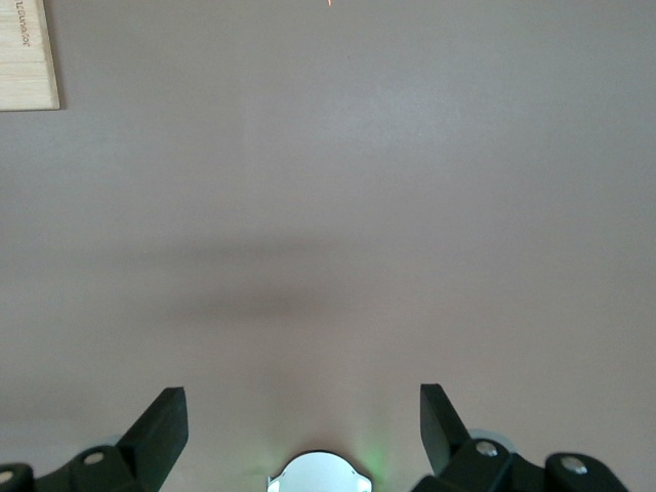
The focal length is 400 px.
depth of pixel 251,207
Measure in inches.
24.7 in
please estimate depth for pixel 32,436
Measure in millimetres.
719 mm
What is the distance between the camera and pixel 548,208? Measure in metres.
0.619 m
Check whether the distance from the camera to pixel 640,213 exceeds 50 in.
No
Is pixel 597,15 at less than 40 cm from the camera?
No
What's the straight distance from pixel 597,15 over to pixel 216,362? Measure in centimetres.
79.2 cm
